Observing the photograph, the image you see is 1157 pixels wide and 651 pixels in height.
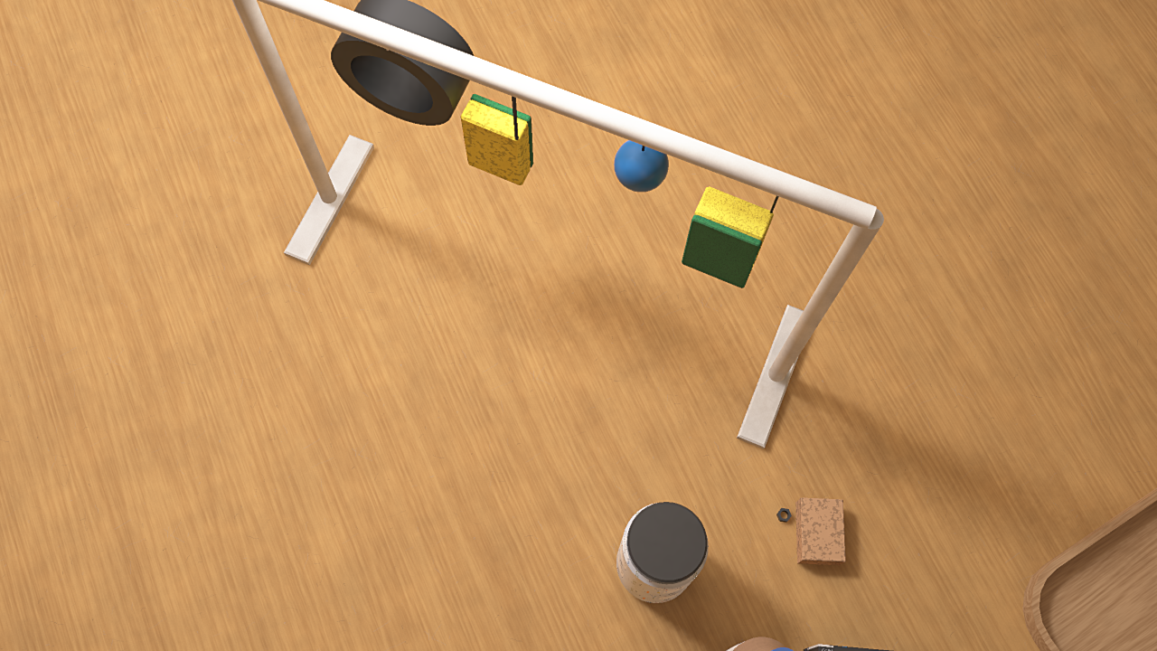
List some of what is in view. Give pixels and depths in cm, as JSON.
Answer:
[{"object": "ball", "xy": [640, 167], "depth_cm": 86.9}, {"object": "sponge", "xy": [726, 237], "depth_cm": 87.6}]

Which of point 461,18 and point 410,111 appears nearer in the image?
point 410,111

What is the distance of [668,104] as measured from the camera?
1.31 meters

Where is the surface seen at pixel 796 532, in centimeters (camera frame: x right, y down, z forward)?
(22.2, 21.1, 113.6)

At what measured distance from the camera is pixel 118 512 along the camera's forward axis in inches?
44.67

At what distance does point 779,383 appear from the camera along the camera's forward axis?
3.872 feet

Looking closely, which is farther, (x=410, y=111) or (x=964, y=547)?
(x=964, y=547)

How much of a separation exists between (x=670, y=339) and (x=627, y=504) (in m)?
0.19

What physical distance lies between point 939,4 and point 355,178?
73.6cm

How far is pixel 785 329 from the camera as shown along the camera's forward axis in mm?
1201

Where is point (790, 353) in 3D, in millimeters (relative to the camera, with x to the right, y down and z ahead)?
(208, 28, 1096)

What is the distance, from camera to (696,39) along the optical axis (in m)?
1.34

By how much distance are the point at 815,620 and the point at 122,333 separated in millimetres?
786

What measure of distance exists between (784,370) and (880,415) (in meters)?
0.13

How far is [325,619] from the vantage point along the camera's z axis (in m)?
1.10

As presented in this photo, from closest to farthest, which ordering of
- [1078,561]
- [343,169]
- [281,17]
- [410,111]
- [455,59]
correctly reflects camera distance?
[455,59] → [410,111] → [1078,561] → [343,169] → [281,17]

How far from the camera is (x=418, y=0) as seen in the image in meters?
1.35

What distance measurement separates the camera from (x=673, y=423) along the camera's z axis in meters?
1.18
